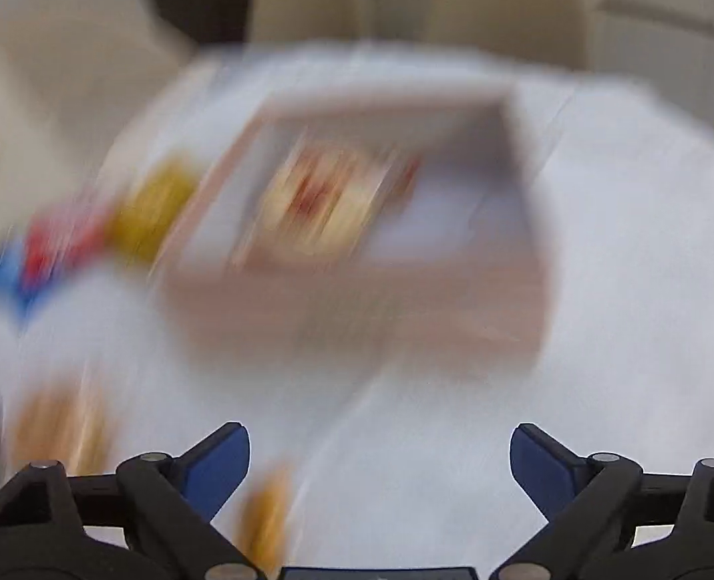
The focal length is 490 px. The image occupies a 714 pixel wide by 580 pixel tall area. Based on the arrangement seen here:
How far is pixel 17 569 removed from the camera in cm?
4.7

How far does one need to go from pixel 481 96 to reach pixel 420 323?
196 mm

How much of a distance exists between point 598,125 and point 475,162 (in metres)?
0.161

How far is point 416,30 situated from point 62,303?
49.31 inches

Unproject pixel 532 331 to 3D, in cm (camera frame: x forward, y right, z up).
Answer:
(23.2, 8.5, -2.0)

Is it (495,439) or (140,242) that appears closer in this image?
(495,439)

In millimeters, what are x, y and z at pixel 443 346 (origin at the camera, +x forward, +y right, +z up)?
(252, 44, -29)

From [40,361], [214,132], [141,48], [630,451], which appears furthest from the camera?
[141,48]

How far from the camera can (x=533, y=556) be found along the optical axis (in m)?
0.059

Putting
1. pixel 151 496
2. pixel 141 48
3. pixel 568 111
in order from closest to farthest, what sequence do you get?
pixel 151 496
pixel 568 111
pixel 141 48

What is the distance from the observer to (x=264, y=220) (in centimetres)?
32.9

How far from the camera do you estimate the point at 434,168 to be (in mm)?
383

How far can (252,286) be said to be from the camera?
0.788 ft

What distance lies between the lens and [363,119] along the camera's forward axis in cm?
37.8

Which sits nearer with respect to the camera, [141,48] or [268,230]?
[268,230]

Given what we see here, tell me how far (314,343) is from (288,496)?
0.088 m

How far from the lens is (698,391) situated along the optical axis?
21.3cm

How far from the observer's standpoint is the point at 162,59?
0.696 m

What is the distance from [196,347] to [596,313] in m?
0.236

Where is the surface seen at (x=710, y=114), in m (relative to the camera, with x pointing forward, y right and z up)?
(0.929, 0.846, 0.438)

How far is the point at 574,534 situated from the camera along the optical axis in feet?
0.203

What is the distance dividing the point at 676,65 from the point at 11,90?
4.155ft

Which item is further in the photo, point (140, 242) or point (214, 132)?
point (214, 132)
